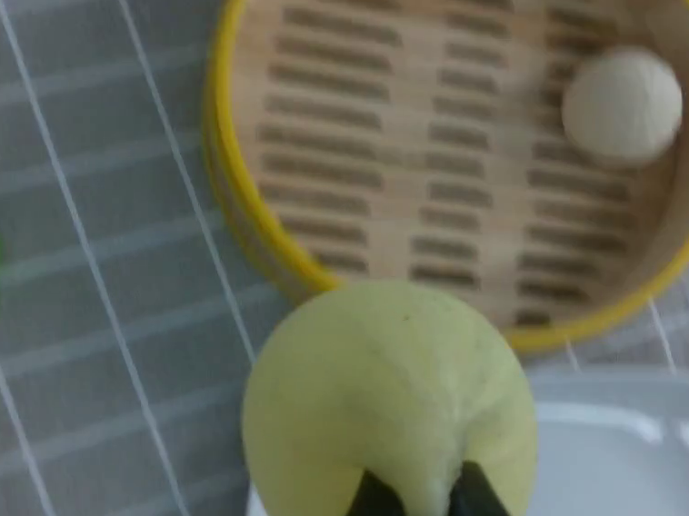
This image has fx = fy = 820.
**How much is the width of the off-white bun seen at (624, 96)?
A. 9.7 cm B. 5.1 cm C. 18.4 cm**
B

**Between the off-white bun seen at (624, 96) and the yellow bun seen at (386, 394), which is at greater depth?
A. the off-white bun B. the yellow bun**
A

